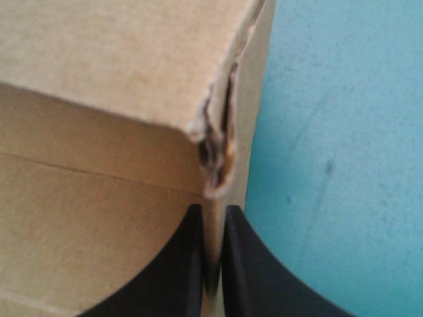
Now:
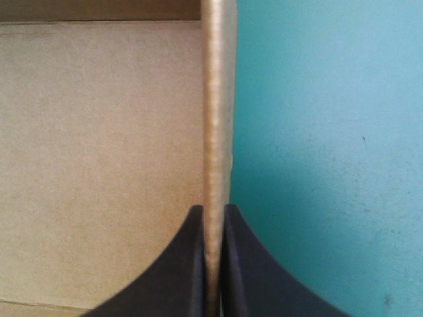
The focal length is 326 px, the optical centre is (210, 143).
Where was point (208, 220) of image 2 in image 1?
moved
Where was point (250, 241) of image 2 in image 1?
on the gripper
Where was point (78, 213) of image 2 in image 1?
out of view
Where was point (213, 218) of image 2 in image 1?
moved
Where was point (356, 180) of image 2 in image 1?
[314, 23]
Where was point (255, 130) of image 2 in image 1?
out of view
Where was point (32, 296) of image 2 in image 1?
out of view
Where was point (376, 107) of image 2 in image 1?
out of view
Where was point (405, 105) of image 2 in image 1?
out of view
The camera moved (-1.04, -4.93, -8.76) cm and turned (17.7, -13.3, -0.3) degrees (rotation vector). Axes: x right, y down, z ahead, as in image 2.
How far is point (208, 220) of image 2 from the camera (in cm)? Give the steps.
Match in image 1: it moved, so can't triangulate
Depth ≈ 10.2 cm
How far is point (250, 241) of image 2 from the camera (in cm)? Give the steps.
Match in image 1: it moves with the camera, so can't triangulate
Depth ≈ 9.2 cm
